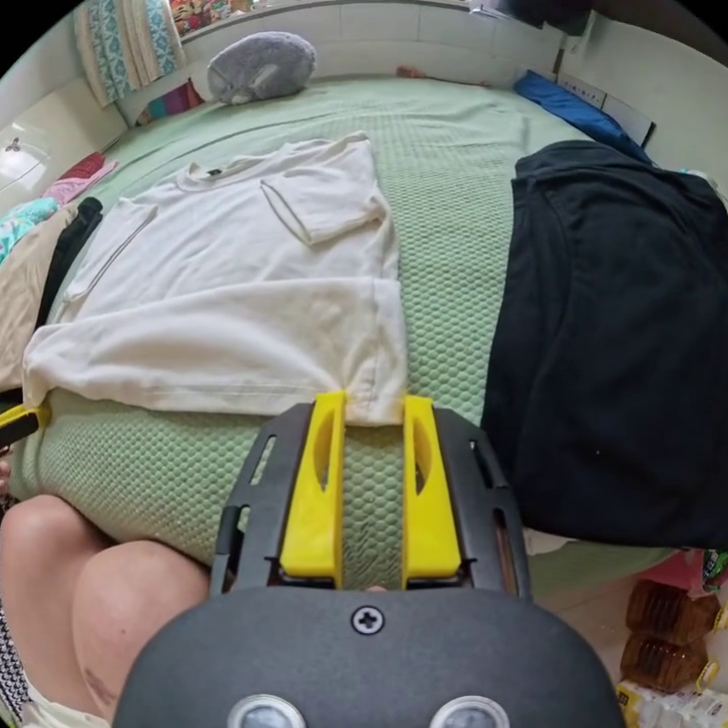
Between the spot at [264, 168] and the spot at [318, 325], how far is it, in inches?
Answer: 11.9 in
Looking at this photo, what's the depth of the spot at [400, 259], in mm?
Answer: 222 mm
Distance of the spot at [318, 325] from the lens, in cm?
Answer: 18.3 cm
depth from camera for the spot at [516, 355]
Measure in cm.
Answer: 15.4 cm
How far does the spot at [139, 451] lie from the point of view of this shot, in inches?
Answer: 6.6 in
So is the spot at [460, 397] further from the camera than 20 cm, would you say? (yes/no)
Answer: No
